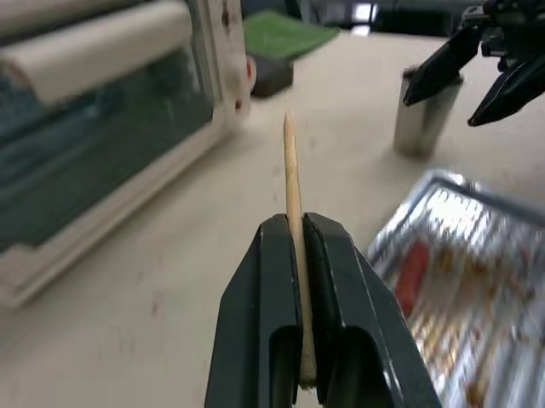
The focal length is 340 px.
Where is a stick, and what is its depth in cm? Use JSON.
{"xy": [291, 183], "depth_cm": 11.8}
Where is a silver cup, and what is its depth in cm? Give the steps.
Location: (423, 118)
Endpoints: (397, 109), (447, 118)
Size in the image = √((447 - 397)² + (118 - 109)²) = 51 px
True size ≈ 5.1 cm
Depth = focal length · true size / size in the image = 340 · 5.1 / 51 = 34.0 cm
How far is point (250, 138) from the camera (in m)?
0.403
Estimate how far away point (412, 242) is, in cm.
25.9
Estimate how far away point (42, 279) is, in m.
0.244
